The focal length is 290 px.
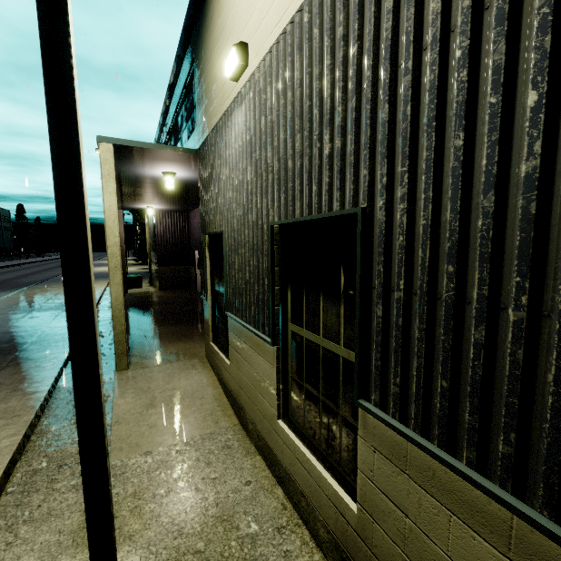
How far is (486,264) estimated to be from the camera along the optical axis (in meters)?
1.44

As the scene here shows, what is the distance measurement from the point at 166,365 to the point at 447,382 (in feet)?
21.4

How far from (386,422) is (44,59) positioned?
3409mm

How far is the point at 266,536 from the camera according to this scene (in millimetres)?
3187

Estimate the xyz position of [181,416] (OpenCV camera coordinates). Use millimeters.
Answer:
(-1798, 2459, 5300)

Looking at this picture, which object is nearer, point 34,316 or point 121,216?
point 34,316

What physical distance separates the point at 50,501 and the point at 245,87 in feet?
19.5

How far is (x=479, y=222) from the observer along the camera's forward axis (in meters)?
1.45

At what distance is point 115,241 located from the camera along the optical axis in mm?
6245

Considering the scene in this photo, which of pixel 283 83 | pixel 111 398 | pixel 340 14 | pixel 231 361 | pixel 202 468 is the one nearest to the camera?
pixel 340 14

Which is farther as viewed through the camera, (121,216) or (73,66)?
(121,216)

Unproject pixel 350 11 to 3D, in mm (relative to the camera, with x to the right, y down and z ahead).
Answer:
(524, -2002, 2142)

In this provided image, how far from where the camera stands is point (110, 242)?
244 inches

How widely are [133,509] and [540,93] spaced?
512 centimetres

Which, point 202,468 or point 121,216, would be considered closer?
point 202,468

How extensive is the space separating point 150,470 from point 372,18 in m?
5.55

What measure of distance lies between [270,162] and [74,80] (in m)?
1.95

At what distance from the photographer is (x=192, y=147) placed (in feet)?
23.5

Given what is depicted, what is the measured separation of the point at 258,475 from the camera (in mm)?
4028

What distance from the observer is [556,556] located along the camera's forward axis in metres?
1.27

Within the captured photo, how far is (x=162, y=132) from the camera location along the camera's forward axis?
1225 cm

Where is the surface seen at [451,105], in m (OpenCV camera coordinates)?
(0.91, -0.93, 1.53)

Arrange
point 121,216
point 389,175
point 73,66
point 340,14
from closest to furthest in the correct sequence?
point 389,175 < point 73,66 < point 340,14 < point 121,216
